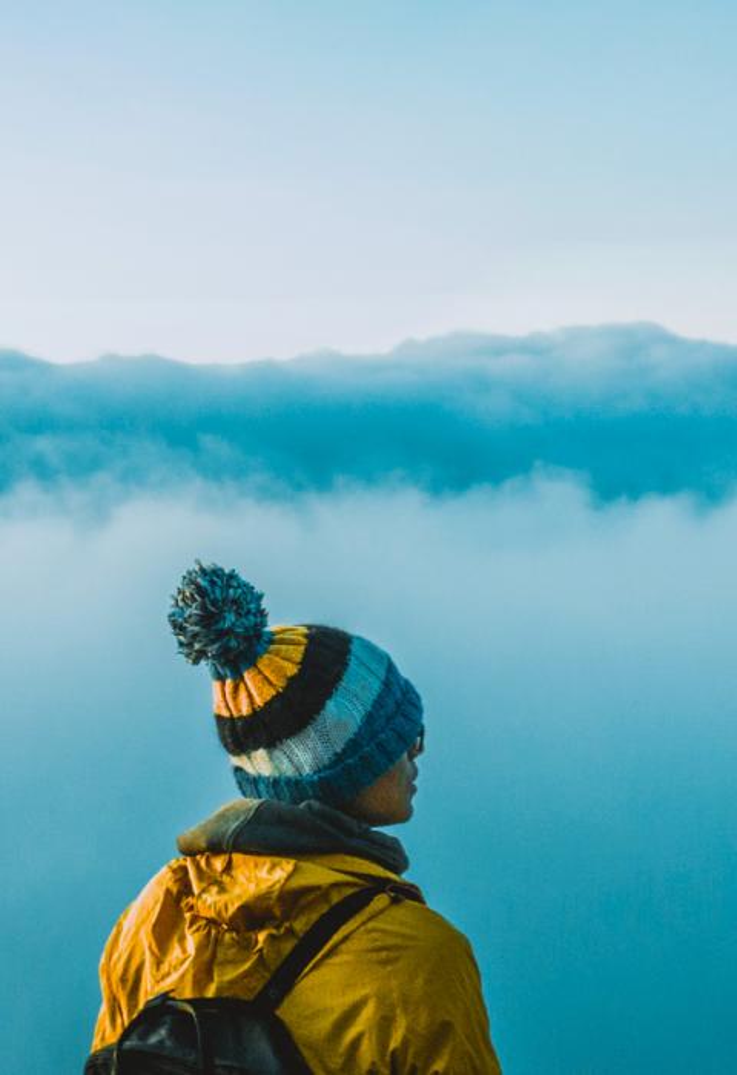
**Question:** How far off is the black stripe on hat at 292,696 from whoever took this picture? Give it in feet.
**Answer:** 5.8 ft

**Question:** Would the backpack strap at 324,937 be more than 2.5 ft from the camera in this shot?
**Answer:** yes

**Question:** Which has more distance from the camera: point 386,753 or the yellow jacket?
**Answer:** point 386,753

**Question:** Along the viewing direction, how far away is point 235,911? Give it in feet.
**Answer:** 5.2 ft

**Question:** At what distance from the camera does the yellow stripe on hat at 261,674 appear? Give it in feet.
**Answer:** 5.8 ft

